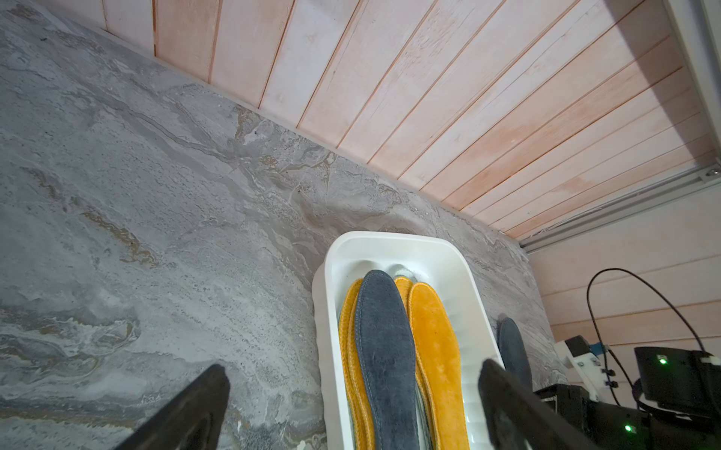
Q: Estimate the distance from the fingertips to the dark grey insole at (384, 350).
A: 7.5 inches
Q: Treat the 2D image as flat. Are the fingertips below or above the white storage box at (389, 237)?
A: below
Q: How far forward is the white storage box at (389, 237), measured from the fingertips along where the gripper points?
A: 8.3 inches
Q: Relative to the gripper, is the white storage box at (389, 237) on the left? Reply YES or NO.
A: NO
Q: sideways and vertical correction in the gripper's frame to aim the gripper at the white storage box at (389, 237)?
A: right: 1.7 inches, down: 2.3 inches
